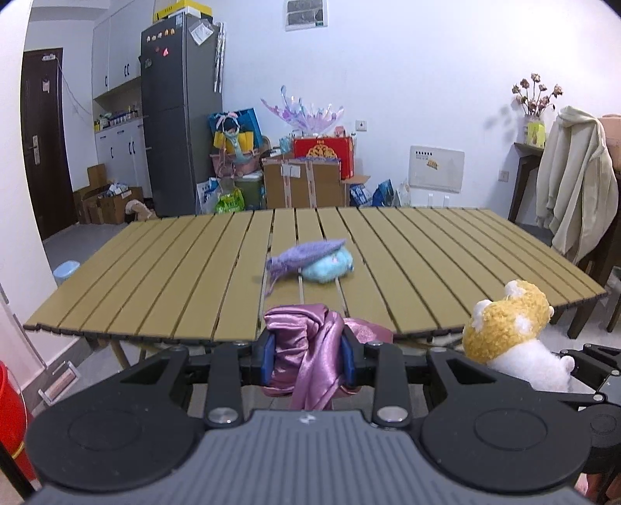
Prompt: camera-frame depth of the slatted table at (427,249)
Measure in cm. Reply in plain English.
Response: The camera is separated from the slatted table at (427,249) by 57.2 centimetres.

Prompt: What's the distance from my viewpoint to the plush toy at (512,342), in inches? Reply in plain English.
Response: In camera coordinates, the plush toy at (512,342) has a depth of 6.7 inches.

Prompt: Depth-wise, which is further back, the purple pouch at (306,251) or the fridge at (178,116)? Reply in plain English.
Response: From the camera's viewpoint, the farther of the purple pouch at (306,251) and the fridge at (178,116) is the fridge.

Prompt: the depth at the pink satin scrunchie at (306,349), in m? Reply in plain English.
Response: The estimated depth of the pink satin scrunchie at (306,349) from the camera is 0.137 metres.

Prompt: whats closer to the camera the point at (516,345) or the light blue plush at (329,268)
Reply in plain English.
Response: From the camera's viewpoint, the closer of the point at (516,345) and the light blue plush at (329,268) is the point at (516,345).

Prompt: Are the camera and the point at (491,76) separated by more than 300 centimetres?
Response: Nope

